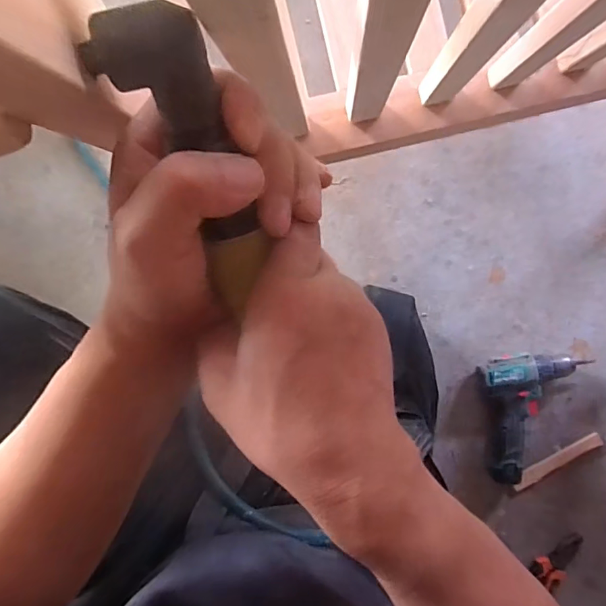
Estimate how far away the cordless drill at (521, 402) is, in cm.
79.7
